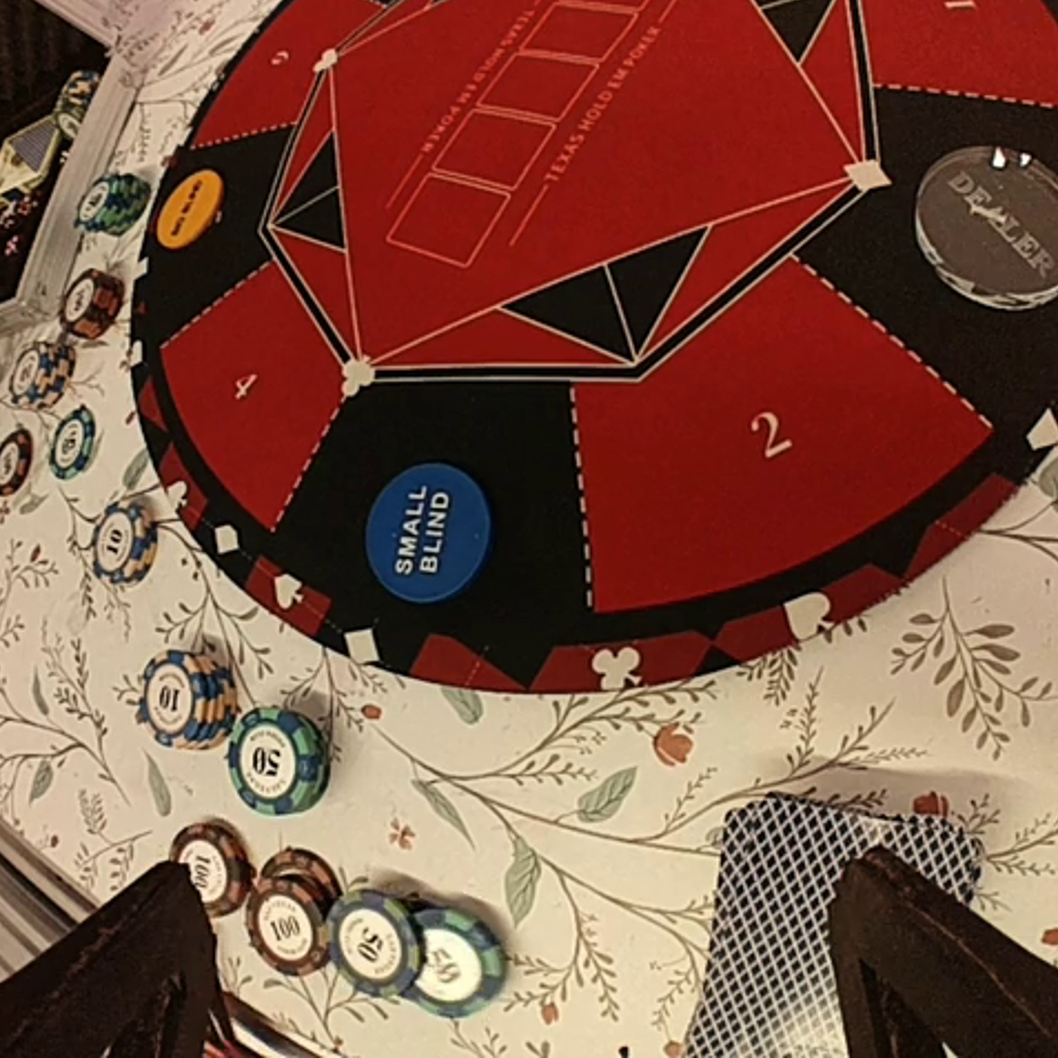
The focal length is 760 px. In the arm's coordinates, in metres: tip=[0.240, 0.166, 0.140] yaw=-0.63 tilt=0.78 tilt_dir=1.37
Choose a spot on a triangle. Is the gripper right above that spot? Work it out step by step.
Triangle: at (648, 276)
Spot straight below the gripper: (692, 795)
Error right in the image ≈ 0.000 m
Error up in the image ≈ 0.170 m
Image right, in the arm's axes = (cos(yaw), sin(yaw)) = (cos(-0.63), sin(-0.63)) = (0.808, -0.589)
Image up, in the arm's axes = (-sin(yaw), cos(yaw)) = (0.589, 0.808)
Move = error right × image right + error up × image up = 0.000 × (0.808, -0.589) + 0.170 × (0.589, 0.808) = (0.100, 0.137) m
Goal = tip + move = (0.240, 0.166) + (0.100, 0.137) = (0.340, 0.303) m
Distance to move = √(0.100² + 0.137²) = 0.170 m
Lined up (within 0.02 m)? 0.170 ≥ 0.02, so no
